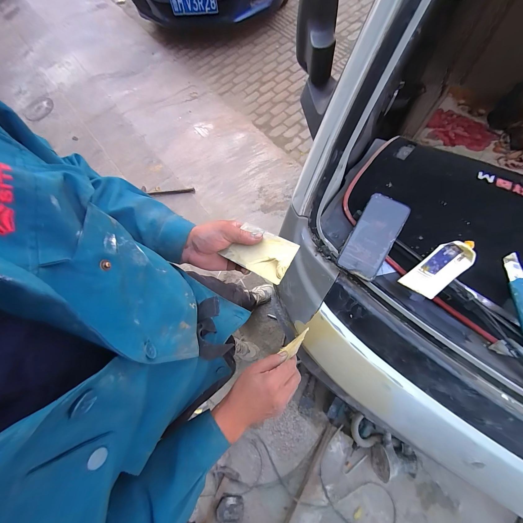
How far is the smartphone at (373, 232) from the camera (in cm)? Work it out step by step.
Edges: (394, 200), (352, 273)
True span parallel to the image plane ≈ 16.2 cm
Span in pixels = √((394 - 352)² + (273 - 200)²) = 84 px
Focal length ≈ 230 px
Distance = focal length · true span / span in pixels = 230 · 16.2 / 84 = 44.4 cm
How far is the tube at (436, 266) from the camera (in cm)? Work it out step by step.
Edges: (413, 291), (473, 241)
True span parallel to the image plane ≈ 13.7 cm
Span in pixels = √((473 - 413)² + (291 - 241)²) = 78 px
Distance = focal length · true span / span in pixels = 230 · 13.7 / 78 = 40.4 cm
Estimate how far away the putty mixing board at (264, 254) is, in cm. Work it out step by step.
Edges: (221, 250), (280, 282)
True span parallel to the image plane ≈ 11.4 cm
Span in pixels = √((280 - 221)² + (282 - 250)²) = 67 px
Distance = focal length · true span / span in pixels = 230 · 11.4 / 67 = 39.1 cm
